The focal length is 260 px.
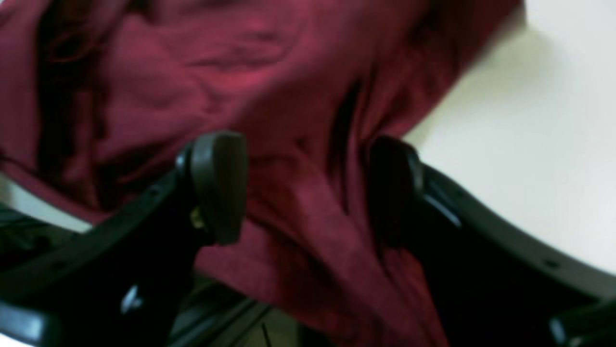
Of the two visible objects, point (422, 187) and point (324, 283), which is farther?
point (324, 283)

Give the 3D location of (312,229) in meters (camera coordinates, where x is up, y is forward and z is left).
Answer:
(-0.022, 0.106, -0.001)

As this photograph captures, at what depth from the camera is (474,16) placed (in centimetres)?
11.1

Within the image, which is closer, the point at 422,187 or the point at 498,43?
the point at 422,187

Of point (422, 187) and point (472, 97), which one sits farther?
point (472, 97)

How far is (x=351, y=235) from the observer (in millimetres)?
103

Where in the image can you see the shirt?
(269, 72)

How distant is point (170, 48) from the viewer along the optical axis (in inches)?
5.13

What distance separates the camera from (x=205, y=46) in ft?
0.410

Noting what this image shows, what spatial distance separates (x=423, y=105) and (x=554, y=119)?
2.10 inches

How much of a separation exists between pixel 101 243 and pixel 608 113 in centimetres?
17.3

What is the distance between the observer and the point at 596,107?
0.335 feet

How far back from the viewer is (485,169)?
0.111 metres

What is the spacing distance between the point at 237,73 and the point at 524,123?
0.411ft

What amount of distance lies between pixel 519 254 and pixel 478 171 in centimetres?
6.8

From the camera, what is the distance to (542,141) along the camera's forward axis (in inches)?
4.18

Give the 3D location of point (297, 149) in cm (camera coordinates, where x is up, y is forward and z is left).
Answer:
(1.1, 11.5, 0.5)

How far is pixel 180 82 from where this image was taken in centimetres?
12.6
